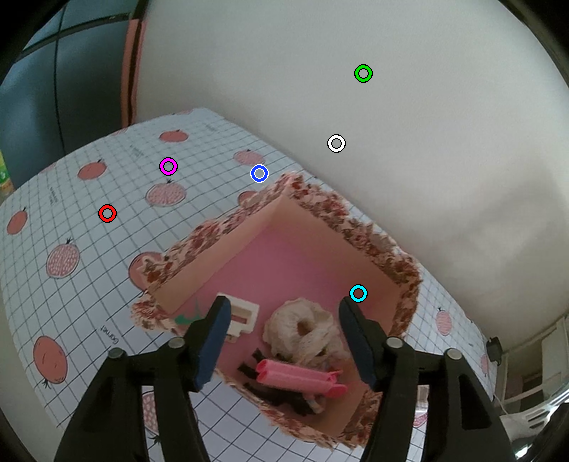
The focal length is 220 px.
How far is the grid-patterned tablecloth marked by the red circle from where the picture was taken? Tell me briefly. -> About 27.9cm from the camera.
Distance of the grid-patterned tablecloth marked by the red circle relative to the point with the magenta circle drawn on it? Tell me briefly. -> Just about 16.8cm.
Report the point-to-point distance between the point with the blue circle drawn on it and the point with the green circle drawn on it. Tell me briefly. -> approx 37.6cm
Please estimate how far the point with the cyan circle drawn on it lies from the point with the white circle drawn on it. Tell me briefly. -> Around 40.3cm.
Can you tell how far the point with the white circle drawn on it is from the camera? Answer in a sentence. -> Its depth is about 53.3cm.
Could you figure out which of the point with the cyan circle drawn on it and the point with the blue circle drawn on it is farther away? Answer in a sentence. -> The point with the blue circle drawn on it is further away.
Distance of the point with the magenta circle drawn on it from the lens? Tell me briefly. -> Somewhere near 39.0cm.
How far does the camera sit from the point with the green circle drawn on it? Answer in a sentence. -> The depth is 39.3cm.
